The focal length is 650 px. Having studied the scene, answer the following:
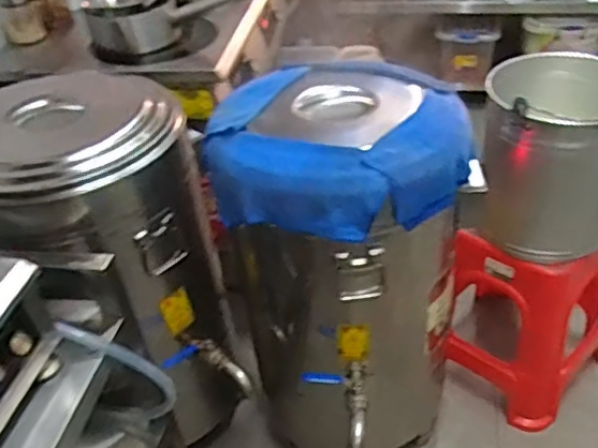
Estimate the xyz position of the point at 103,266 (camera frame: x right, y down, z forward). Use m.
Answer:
(-0.303, 0.073, 1.072)

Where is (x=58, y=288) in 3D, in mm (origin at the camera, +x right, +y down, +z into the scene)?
(-393, 114, 1129)

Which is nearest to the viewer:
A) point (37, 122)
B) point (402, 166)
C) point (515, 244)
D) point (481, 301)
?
point (402, 166)

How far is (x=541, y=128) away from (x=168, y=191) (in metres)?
0.705

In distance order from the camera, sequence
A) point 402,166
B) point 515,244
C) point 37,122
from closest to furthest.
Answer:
point 402,166 < point 37,122 < point 515,244

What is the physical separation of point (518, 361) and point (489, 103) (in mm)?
622

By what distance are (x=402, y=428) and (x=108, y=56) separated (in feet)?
3.472

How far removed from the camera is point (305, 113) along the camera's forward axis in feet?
3.819

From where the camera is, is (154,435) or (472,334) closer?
(154,435)

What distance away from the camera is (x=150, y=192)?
1172 mm

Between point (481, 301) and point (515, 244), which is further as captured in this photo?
point (481, 301)

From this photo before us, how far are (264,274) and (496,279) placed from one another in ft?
1.861

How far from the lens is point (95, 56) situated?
62.98 inches

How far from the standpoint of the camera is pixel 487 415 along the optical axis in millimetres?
1642

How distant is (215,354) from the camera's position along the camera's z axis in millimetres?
1323

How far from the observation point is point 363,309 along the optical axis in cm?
123.5

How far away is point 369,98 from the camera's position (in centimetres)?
113.3

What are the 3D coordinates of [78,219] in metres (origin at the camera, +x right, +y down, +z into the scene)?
(-0.362, -0.001, 1.149)

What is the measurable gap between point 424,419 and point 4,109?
1.100 metres

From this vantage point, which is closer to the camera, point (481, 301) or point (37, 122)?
point (37, 122)

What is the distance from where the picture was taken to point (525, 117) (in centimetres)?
118.2

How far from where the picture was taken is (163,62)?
1543 mm

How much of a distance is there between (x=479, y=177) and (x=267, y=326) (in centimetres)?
53.7
